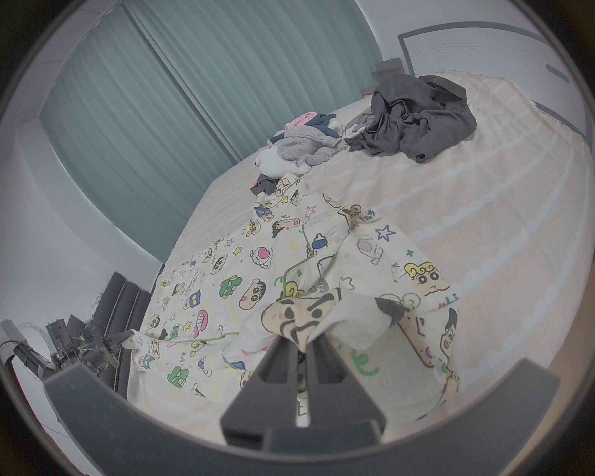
Taking 3 m as the threshold, is point (170, 202) beyond it from the camera? Yes or no?
Answer:
no
Need depth of point (307, 204) from the camera.
Answer:
0.25 m
Okay, point (167, 159) versus point (288, 189): which one's closer to the camera?
Answer:
point (288, 189)
Hey, which is nearer the camera, point (235, 151) or point (420, 262)?
Answer:
point (420, 262)
I want to know how far point (159, 153) is from the camera.
Answer:
1.04 m
What is the Euclidean distance between point (170, 202) and point (159, 153)?
Answer:
0.51 m
